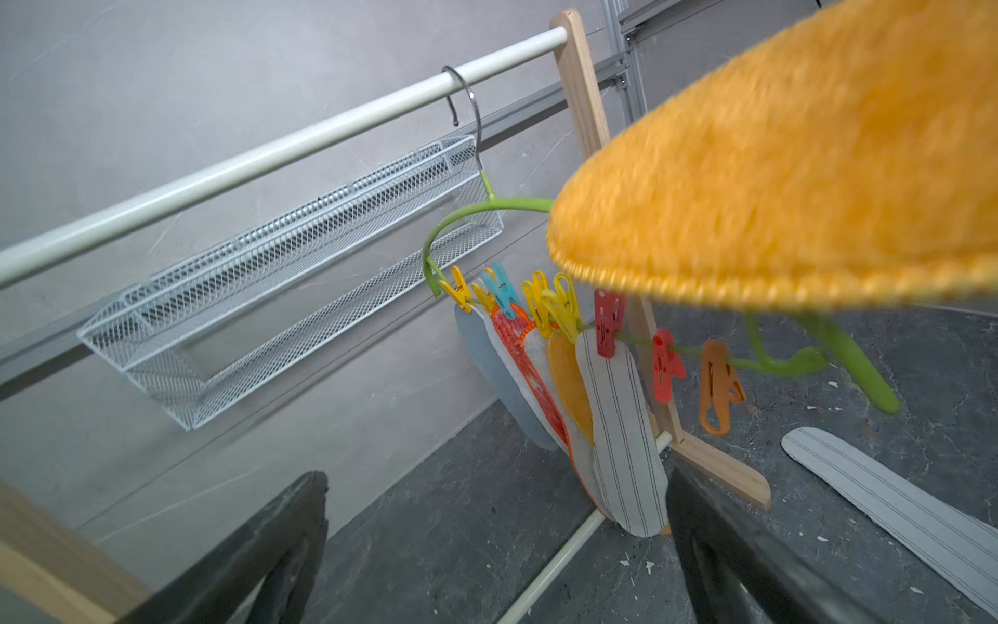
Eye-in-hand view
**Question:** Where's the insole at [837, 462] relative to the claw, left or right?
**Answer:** right

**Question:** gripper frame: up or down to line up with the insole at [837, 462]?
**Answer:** down

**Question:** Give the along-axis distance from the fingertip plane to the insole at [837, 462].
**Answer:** 0.185 m

